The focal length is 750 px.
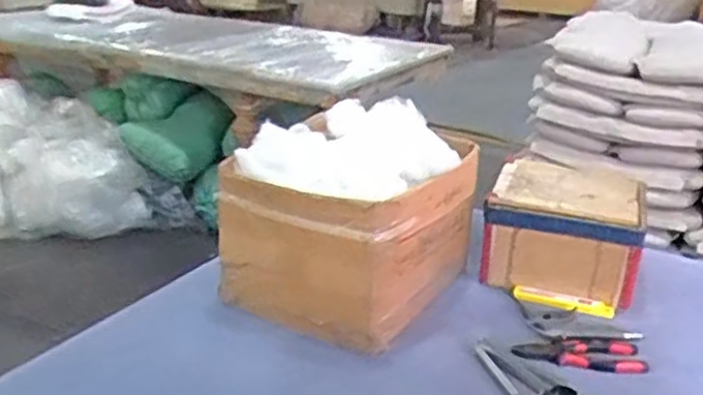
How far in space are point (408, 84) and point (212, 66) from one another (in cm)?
72.9

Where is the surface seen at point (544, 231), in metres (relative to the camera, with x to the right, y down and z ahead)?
(0.267, 0.046, 1.036)

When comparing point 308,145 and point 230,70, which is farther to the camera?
point 230,70

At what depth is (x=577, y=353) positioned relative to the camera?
91.1 cm

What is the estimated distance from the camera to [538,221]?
103.8cm

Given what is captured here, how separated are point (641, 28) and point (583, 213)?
4.105 feet

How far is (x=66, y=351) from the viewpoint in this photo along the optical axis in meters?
0.885

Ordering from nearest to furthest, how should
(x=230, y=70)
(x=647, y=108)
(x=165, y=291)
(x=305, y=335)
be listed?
(x=305, y=335)
(x=165, y=291)
(x=647, y=108)
(x=230, y=70)

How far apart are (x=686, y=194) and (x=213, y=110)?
5.844 feet

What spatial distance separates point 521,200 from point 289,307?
0.362m

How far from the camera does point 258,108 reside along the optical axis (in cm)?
270.8

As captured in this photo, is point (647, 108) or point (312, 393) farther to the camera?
point (647, 108)

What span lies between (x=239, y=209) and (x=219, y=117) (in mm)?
2053

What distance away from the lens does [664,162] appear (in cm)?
178.0

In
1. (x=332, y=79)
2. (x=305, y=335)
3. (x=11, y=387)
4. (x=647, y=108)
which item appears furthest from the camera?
(x=332, y=79)

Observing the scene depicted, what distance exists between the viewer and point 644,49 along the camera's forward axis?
2.003 meters

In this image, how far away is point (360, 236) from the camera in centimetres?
85.2

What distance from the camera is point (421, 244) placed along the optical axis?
0.921 metres

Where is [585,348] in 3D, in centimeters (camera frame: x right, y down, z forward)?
(28.8, 18.6, 92.0)

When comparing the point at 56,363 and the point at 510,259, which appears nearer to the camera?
the point at 56,363

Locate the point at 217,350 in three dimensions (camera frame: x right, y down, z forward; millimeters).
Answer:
(-157, 179, 881)

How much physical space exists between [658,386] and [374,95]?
5.702 feet

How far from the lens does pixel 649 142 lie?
5.787 ft
